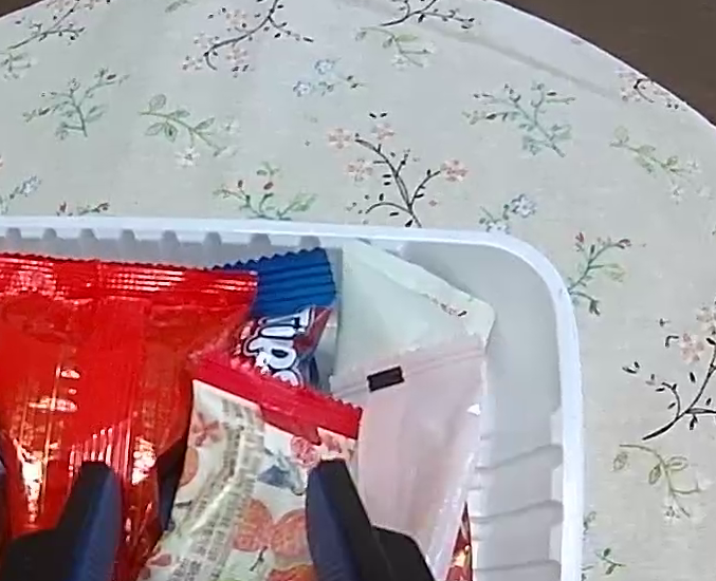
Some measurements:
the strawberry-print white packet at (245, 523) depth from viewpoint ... 13.0 centimeters
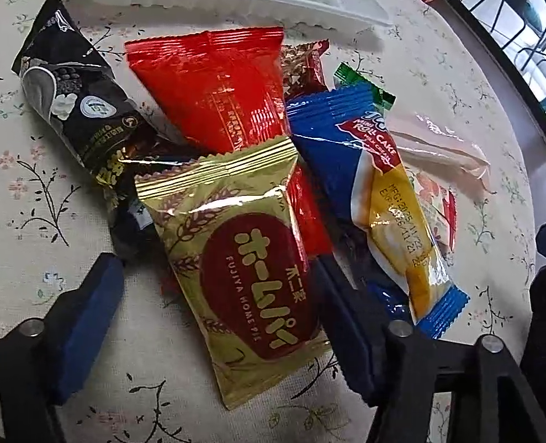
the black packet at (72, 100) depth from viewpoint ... 11.4 centimeters
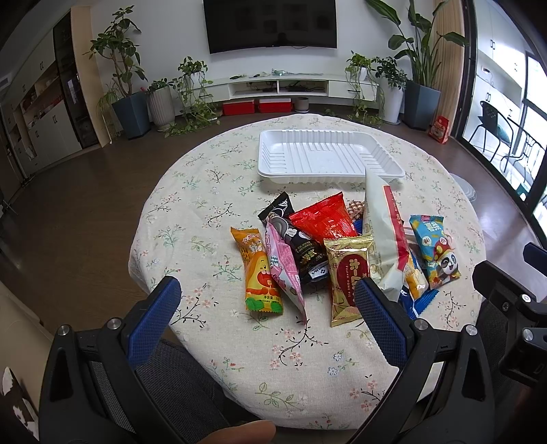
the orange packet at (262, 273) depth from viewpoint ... 21.8 centimeters
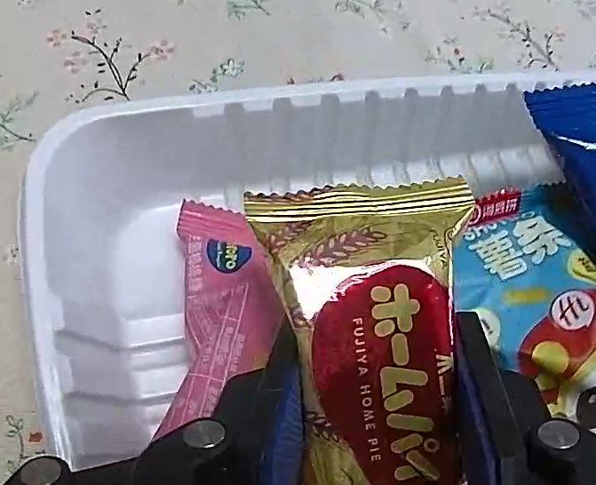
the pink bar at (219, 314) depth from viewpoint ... 13.7 centimeters
